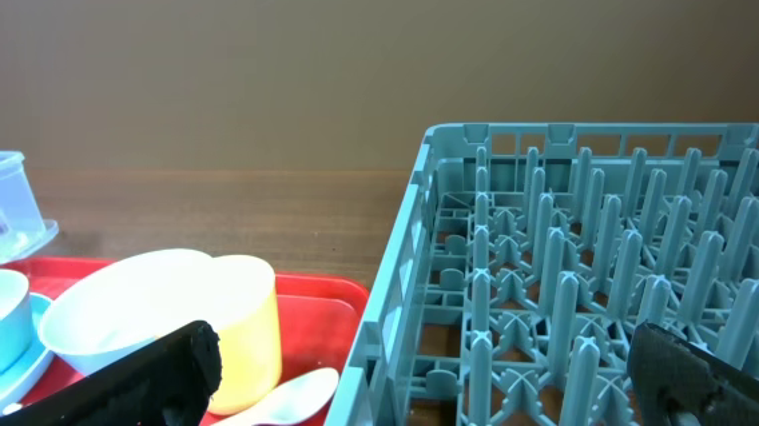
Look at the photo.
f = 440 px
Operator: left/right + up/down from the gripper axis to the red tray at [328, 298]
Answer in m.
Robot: 0.087 left, 0.182 down
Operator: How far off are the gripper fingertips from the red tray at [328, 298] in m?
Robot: 0.312
